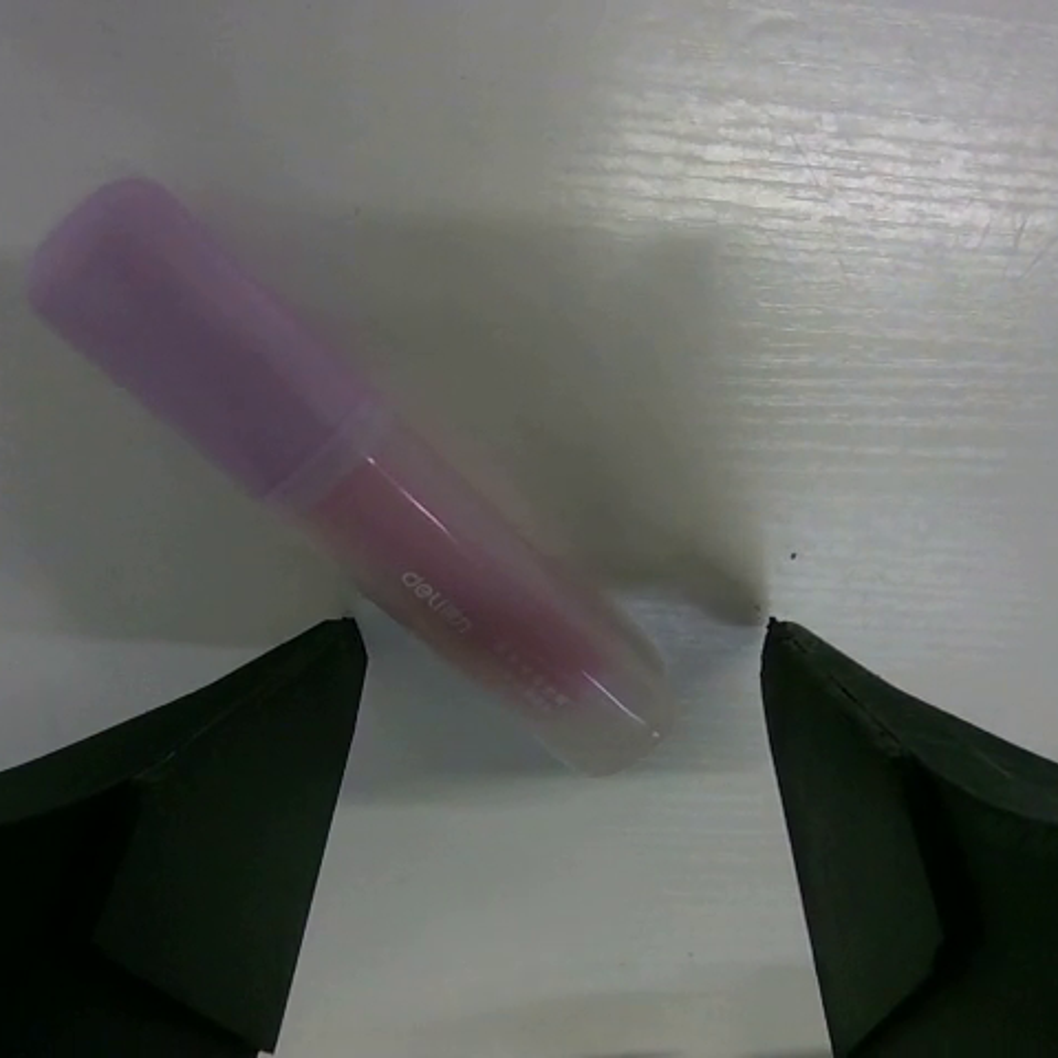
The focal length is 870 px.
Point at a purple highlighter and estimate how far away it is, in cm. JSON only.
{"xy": [135, 285], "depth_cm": 11.1}
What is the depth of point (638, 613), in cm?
15.4
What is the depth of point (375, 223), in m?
0.121
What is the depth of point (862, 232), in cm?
12.7
